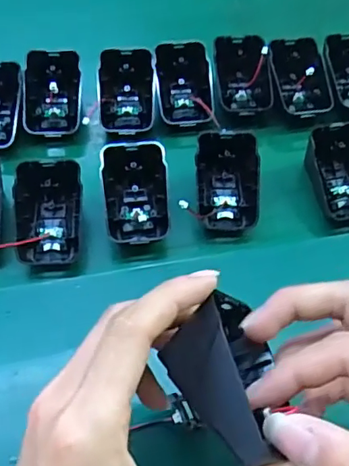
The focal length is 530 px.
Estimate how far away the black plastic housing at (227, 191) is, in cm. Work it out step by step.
Edge pixels: (229, 131), (228, 236)
Physical size ≈ 7.6 cm
Size in pixels = √((229 - 228)² + (236 - 131)²) = 105 px
Depth = focal length × physical size / size in pixels = 530 × 7.6 / 105 = 38.4 cm
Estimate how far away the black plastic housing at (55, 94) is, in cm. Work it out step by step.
Edge pixels: (51, 51), (51, 137)
Physical size ≈ 6.9 cm
Size in pixels = 137 - 51 = 86 px
Depth = focal length × physical size / size in pixels = 530 × 6.9 / 86 = 42.5 cm
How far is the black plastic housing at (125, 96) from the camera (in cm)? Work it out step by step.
Edge pixels: (125, 49), (125, 134)
Physical size ≈ 6.9 cm
Size in pixels = 134 - 49 = 85 px
Depth = focal length × physical size / size in pixels = 530 × 6.9 / 85 = 43.0 cm
